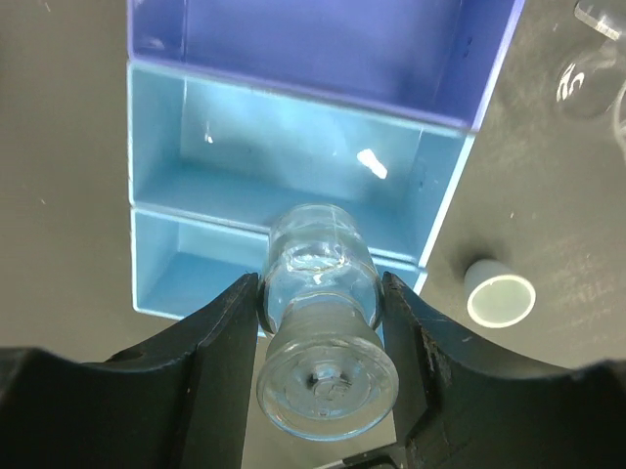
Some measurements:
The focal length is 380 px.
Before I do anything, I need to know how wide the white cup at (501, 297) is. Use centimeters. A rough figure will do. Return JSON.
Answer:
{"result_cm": 5}
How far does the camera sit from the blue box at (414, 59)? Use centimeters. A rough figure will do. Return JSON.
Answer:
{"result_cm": 23}
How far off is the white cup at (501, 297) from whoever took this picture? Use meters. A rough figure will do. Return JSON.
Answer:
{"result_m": 0.27}
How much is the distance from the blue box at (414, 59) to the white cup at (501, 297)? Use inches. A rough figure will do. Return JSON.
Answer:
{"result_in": 7}
